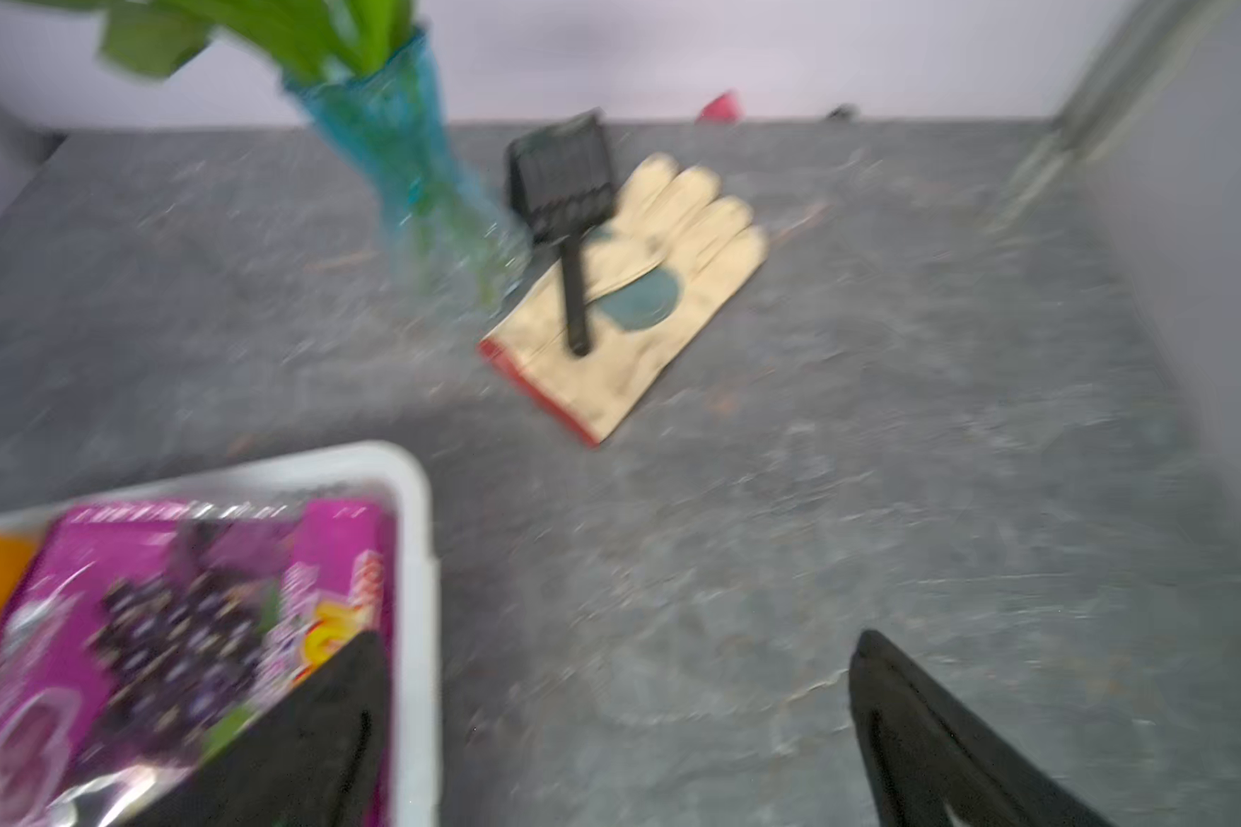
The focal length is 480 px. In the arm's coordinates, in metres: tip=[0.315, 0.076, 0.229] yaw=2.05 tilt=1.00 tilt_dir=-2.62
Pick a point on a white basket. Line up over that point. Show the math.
White basket: pixel (377, 468)
Spot straight below the gripper: (636, 685)
Gap right in the image ≈ -0.128 m
Gap up in the image ≈ 0.087 m
Image right, in the arm's axes = (cos(yaw), sin(yaw)) = (cos(2.05), sin(2.05)) = (-0.461, 0.887)
Image up, in the arm's axes = (-sin(yaw), cos(yaw)) = (-0.887, -0.461)
Move = gap right · image right + gap up · image up = -0.128 · (-0.461, 0.887) + 0.087 · (-0.887, -0.461) = (-0.018, -0.154) m
New position = tip + move = (0.315, 0.076) + (-0.018, -0.154) = (0.297, -0.078) m
Length of the move = √((-0.018)² + (-0.154)²) = 0.155 m
Already lined up (within 0.02 m)? 0.155 ≥ 0.02, so no
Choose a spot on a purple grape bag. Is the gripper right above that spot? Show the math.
Purple grape bag: pixel (175, 613)
Spot straight below the gripper: (636, 685)
Gap right in the image ≈ -0.208 m
Gap up in the image ≈ 0.022 m
Image right, in the arm's axes = (cos(yaw), sin(yaw)) = (cos(2.05), sin(2.05)) = (-0.461, 0.887)
Image up, in the arm's axes = (-sin(yaw), cos(yaw)) = (-0.887, -0.461)
Move = gap right · image right + gap up · image up = -0.208 · (-0.461, 0.887) + 0.022 · (-0.887, -0.461) = (0.076, -0.195) m
New position = tip + move = (0.315, 0.076) + (0.076, -0.195) = (0.391, -0.119) m
Length of the move = √(0.076² + (-0.195)²) = 0.209 m
Lined up (within 0.02 m)? 0.209 ≥ 0.02, so no
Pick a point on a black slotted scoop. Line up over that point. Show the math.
Black slotted scoop: pixel (561, 174)
Spot straight below the gripper: (636, 685)
Gap right in the image ≈ -0.060 m
Gap up in the image ≈ 0.369 m
Image right, in the arm's axes = (cos(yaw), sin(yaw)) = (cos(2.05), sin(2.05)) = (-0.461, 0.887)
Image up, in the arm's axes = (-sin(yaw), cos(yaw)) = (-0.887, -0.461)
Move = gap right · image right + gap up · image up = -0.060 · (-0.461, 0.887) + 0.369 · (-0.887, -0.461) = (-0.300, -0.223) m
New position = tip + move = (0.315, 0.076) + (-0.300, -0.223) = (0.015, -0.147) m
Length of the move = √((-0.300)² + (-0.223)²) = 0.374 m
Already lined up (within 0.02 m)? 0.374 ≥ 0.02, so no
